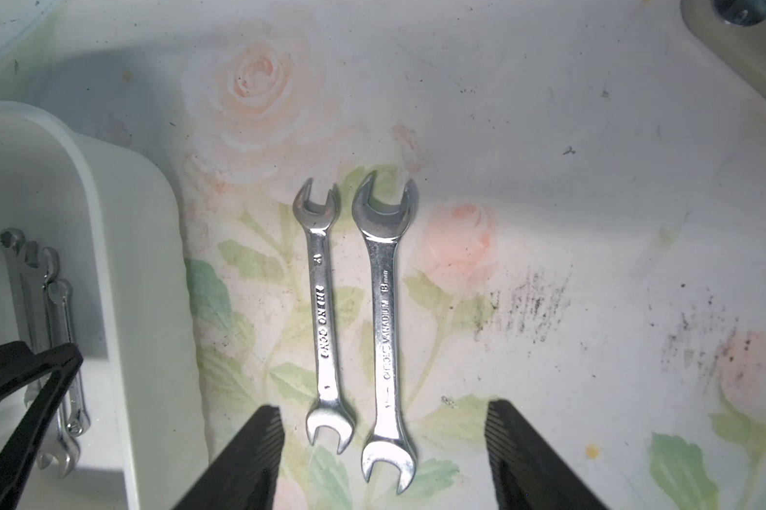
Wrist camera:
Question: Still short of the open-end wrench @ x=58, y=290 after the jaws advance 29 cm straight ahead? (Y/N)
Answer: N

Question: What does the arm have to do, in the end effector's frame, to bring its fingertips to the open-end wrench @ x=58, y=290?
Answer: Left by 21.8 cm, down by 4.8 cm, forward by 11.8 cm

